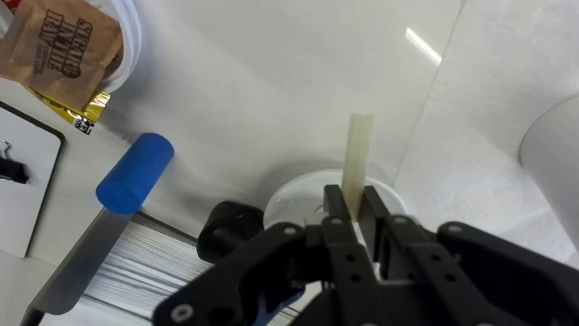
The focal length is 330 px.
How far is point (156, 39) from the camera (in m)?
0.219
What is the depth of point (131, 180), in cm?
22.4
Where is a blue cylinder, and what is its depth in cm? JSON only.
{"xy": [123, 189], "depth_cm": 22.0}
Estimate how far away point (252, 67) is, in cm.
22.5
